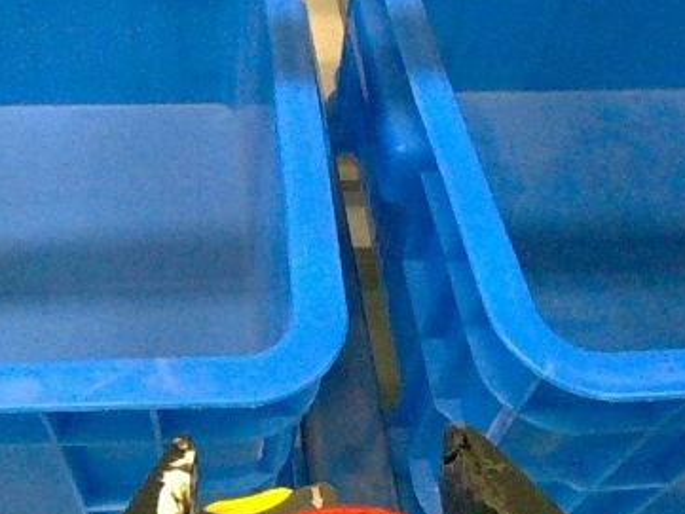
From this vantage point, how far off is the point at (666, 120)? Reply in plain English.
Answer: Measured from the camera, the point at (666, 120) is 54 cm away.
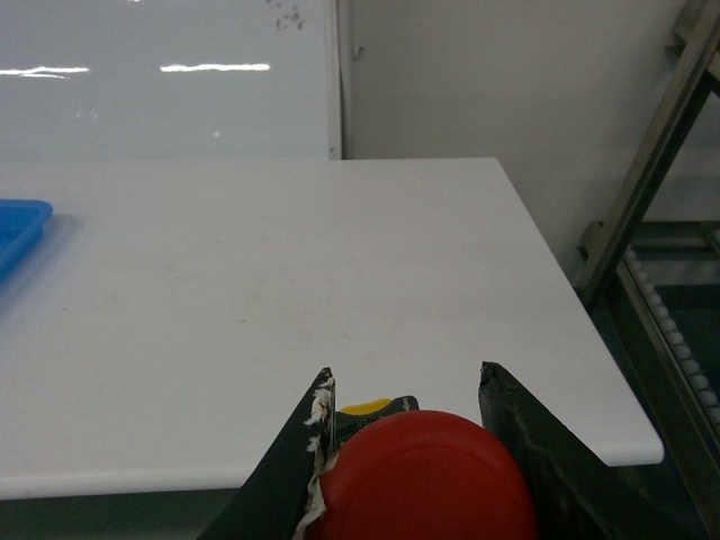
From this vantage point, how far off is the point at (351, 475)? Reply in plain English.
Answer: Measured from the camera, the point at (351, 475) is 7 cm away.
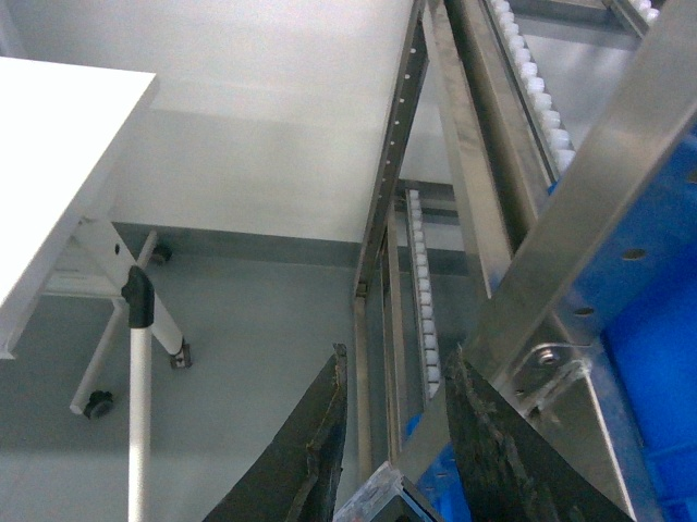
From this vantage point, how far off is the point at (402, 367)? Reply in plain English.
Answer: Measured from the camera, the point at (402, 367) is 87 cm away.
